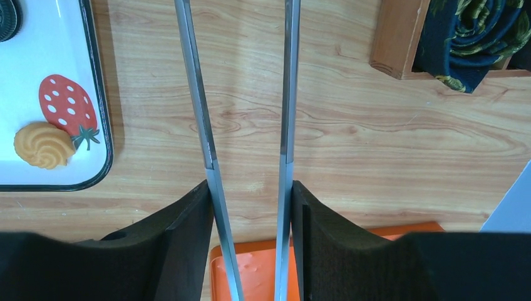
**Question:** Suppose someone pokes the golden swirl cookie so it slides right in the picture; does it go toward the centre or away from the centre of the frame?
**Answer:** toward the centre

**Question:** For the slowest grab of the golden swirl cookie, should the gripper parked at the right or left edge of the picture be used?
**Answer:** right

